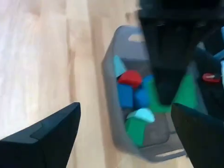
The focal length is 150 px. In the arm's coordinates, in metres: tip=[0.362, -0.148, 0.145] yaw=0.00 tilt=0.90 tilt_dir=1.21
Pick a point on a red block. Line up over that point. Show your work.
Red block: pixel (130, 78)
Going straight down, the gripper lands at: (79, 138)
Offset right in the picture ≈ 0.070 m
Offset up in the picture ≈ 0.098 m
Picture right, in the arm's axes = (cos(yaw), sin(yaw)) = (cos(0.00), sin(0.00)) = (1.000, 0.000)
Picture up, in the arm's axes = (-sin(yaw), cos(yaw)) = (0.000, 1.000)
Move = offset right × picture right + offset up × picture up = 0.070 × (1.000, 0.000) + 0.098 × (0.000, 1.000) = (0.070, 0.098) m
Goal = tip + move = (0.362, -0.148) + (0.070, 0.098) = (0.432, -0.050) m
Distance to move = √(0.070² + 0.098²) = 0.120 m
Lined up before the move (within 0.02 m)? 0.120 ≥ 0.02, so no
